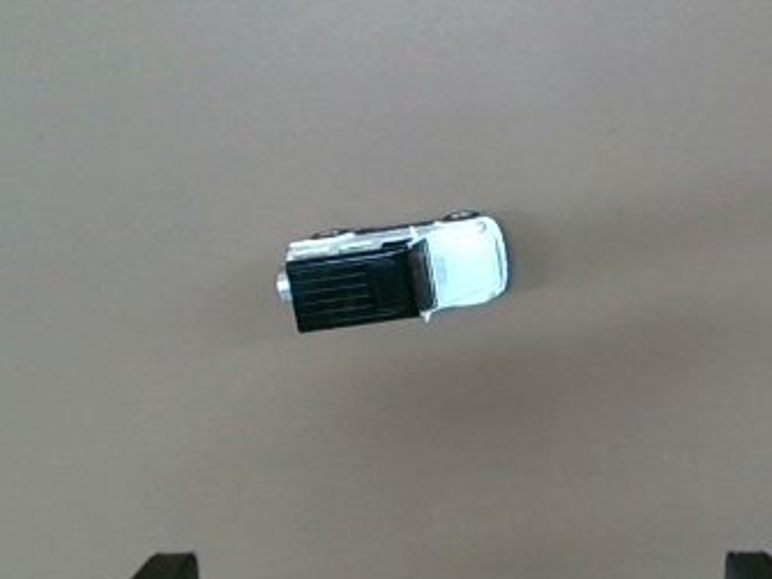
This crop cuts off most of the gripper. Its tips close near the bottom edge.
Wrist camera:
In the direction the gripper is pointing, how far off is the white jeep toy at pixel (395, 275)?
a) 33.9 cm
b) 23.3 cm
a)

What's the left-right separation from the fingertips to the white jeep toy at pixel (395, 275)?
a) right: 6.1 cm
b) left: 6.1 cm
b)

